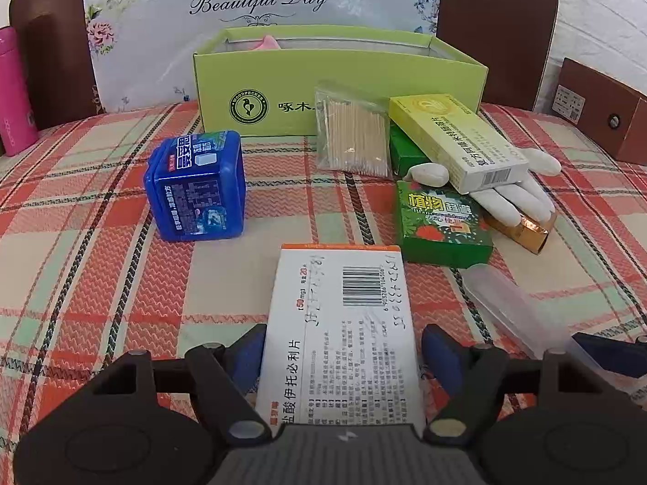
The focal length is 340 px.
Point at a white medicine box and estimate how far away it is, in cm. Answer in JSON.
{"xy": [344, 327], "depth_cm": 13.9}
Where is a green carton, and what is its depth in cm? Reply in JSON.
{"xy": [441, 224], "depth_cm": 20.8}
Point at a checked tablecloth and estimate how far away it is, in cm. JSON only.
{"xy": [99, 267], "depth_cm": 18.1}
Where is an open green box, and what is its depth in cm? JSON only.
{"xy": [305, 68], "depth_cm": 26.6}
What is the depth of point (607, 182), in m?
0.335
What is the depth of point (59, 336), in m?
0.140
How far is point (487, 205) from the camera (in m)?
0.216
